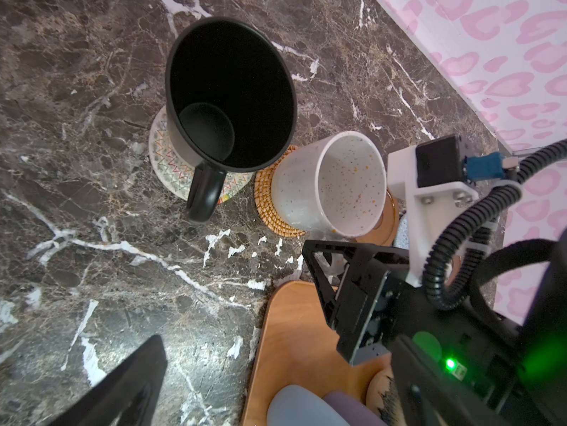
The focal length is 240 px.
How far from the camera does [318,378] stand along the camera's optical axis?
1.070 ft

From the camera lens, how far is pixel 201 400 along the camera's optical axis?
0.249 meters

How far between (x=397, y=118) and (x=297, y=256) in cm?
28.4

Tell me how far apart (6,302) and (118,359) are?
93 mm

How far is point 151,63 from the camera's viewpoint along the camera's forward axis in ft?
0.715

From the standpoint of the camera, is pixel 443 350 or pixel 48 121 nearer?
pixel 443 350

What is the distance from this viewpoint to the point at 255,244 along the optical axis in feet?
0.907

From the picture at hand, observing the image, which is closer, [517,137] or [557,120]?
[557,120]

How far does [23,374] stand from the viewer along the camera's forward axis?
178 millimetres

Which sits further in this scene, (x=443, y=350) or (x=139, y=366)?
(x=443, y=350)

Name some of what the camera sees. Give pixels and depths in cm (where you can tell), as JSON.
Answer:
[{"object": "tan rattan coaster", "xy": [268, 206], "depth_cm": 27.8}, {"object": "speckled white cup", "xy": [335, 185]}, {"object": "black cup", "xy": [232, 96], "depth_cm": 21.4}, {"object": "cream woven coaster", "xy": [162, 154], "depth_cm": 21.8}]

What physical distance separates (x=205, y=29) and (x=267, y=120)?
0.232 feet

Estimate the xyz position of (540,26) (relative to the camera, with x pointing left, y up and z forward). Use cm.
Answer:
(-41.1, 27.9, 39.3)

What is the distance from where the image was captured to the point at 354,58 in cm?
35.1

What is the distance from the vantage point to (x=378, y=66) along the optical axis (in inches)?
14.89

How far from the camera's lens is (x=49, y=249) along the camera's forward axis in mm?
185

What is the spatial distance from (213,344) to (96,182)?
18.6cm

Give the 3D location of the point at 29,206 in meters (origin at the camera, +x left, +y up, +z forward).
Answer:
(0.197, 0.005, 0.178)
